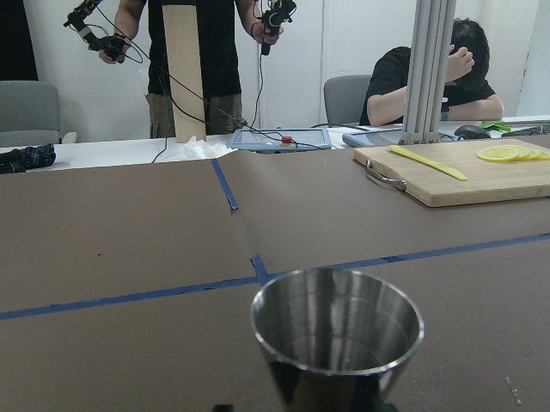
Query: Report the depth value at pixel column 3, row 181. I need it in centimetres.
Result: Approximately 60.4 cm.
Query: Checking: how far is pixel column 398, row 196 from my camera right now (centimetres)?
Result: Approximately 52.9 cm.
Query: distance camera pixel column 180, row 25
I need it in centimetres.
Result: Approximately 115.5 cm.
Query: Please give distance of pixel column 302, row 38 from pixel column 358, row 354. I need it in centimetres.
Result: Approximately 264.6 cm.
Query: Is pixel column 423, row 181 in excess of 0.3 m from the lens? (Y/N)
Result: Y.
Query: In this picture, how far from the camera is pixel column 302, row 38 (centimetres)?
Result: Approximately 252.8 cm.
